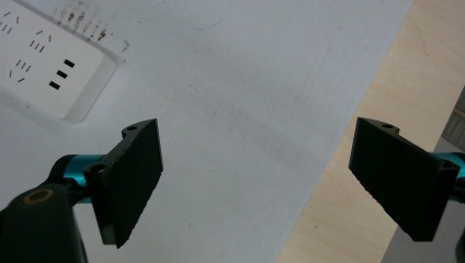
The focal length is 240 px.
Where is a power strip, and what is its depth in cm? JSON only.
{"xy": [57, 70], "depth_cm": 25.3}
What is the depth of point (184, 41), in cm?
28.8
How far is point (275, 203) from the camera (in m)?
0.27
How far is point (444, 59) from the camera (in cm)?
30.0
